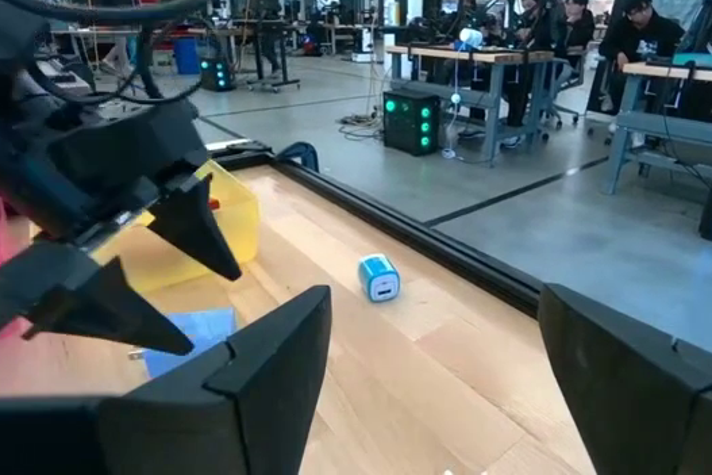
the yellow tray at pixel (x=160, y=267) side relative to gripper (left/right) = left
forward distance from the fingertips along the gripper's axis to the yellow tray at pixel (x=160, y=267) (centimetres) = 26
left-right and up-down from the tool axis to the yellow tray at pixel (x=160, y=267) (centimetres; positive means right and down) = (-23, 12)
